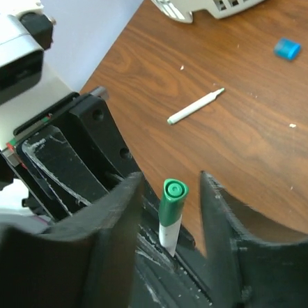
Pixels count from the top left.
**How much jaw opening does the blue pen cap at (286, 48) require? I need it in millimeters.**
Roughly 37 mm

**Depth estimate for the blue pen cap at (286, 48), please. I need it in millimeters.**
Roughly 404 mm

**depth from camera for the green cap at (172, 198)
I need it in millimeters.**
Roughly 129 mm

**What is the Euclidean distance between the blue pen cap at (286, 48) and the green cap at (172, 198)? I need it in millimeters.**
Roughly 365 mm

